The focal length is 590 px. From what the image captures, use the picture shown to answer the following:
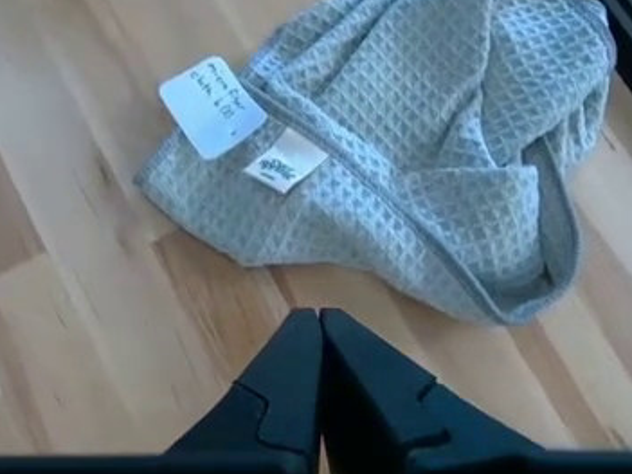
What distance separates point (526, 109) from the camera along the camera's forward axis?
0.29m

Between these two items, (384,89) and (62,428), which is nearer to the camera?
(62,428)

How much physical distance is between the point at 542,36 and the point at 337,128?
4.63 inches

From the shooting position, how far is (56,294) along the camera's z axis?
0.26m

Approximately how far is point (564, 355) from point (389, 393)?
0.26 meters

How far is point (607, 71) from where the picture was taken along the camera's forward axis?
29.6cm

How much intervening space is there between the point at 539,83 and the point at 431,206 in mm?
80

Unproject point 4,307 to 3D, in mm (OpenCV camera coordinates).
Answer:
(-143, 32, 257)

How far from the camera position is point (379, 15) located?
1.002ft

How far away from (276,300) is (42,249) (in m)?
0.11

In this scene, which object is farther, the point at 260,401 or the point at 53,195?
the point at 53,195

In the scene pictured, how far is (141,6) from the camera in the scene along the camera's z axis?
0.992 ft

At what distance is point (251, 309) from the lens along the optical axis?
0.28 meters

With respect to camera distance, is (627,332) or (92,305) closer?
(92,305)

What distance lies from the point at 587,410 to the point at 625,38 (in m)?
0.20

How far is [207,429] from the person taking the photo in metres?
0.06

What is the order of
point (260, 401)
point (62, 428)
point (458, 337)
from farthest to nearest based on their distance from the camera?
point (458, 337), point (62, 428), point (260, 401)

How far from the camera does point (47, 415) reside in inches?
9.88

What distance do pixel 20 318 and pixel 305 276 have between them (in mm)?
134

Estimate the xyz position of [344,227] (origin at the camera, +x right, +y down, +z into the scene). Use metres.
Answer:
(0.012, -0.004, 0.261)

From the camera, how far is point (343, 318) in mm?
102

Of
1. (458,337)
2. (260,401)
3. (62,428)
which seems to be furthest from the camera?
(458,337)

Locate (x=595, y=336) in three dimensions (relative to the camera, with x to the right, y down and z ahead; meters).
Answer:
(0.141, 0.050, 0.308)
